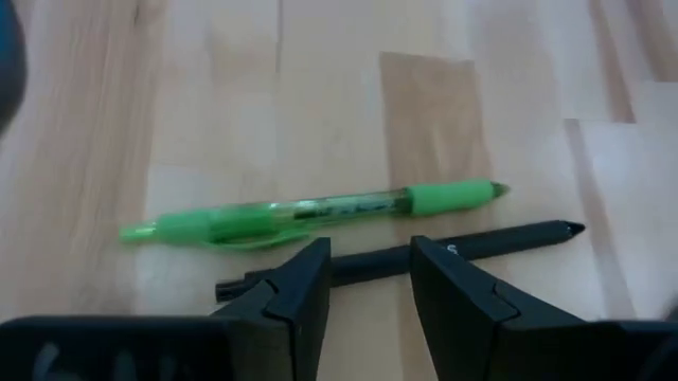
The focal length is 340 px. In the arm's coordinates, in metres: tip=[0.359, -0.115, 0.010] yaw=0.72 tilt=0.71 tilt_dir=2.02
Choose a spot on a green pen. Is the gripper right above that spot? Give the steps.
Green pen: at (317, 212)
Going straight down, the gripper lands at: (362, 259)
Error right in the image: about -0.016 m
Error up in the image: about 0.017 m
Image right, in the arm's axes = (cos(yaw), sin(yaw)) = (cos(0.72), sin(0.72)) = (0.752, 0.659)
Image up, in the arm's axes = (-sin(yaw), cos(yaw)) = (-0.659, 0.752)
Move = error right * image right + error up * image up = -0.016 * (0.752, 0.659) + 0.017 * (-0.659, 0.752) = (-0.023, 0.002) m
New position = tip + move = (0.359, -0.115) + (-0.023, 0.002) = (0.336, -0.113) m
Length of the move = sqrt((-0.023)^2 + 0.002^2) = 0.023 m
Lined up (within 0.02 m)? 0.023 >= 0.02, so no
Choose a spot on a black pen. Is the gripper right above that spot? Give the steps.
Black pen: at (498, 238)
Going straight down, the gripper lands at: (362, 259)
Error right in the image: about 0.055 m
Error up in the image: about 0.009 m
Image right, in the arm's axes = (cos(yaw), sin(yaw)) = (cos(0.72), sin(0.72)) = (0.752, 0.659)
Image up, in the arm's axes = (-sin(yaw), cos(yaw)) = (-0.659, 0.752)
Move = error right * image right + error up * image up = 0.055 * (0.752, 0.659) + 0.009 * (-0.659, 0.752) = (0.035, 0.043) m
New position = tip + move = (0.359, -0.115) + (0.035, 0.043) = (0.394, -0.072) m
Length of the move = sqrt(0.035^2 + 0.043^2) = 0.055 m
Lined up (within 0.02 m)? 0.055 >= 0.02, so no
